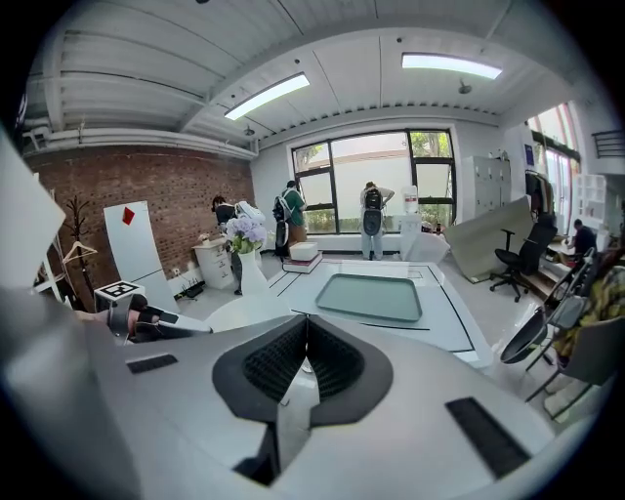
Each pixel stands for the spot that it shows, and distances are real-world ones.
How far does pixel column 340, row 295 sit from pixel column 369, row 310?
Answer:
I'd say 5.1 inches.
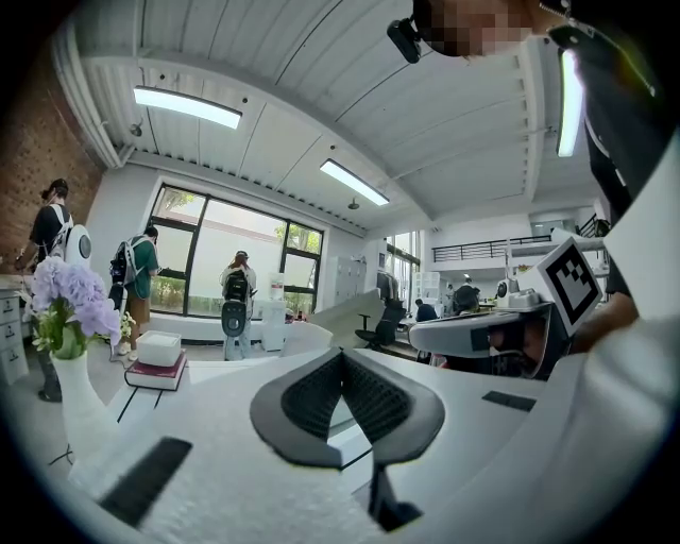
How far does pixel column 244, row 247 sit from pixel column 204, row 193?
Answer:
I'd say 51.8 inches.
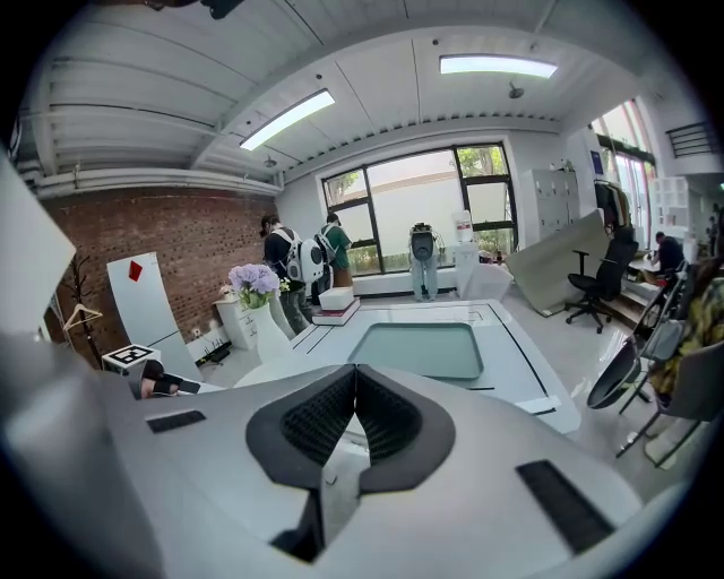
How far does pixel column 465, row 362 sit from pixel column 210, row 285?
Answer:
I'd say 123.4 inches.
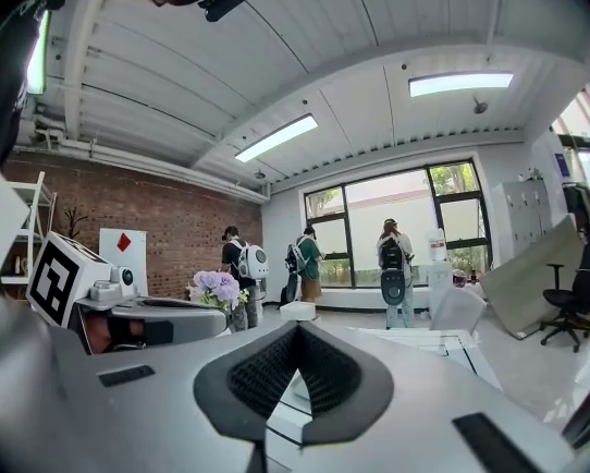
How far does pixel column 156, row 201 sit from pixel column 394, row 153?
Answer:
I'd say 162.3 inches.
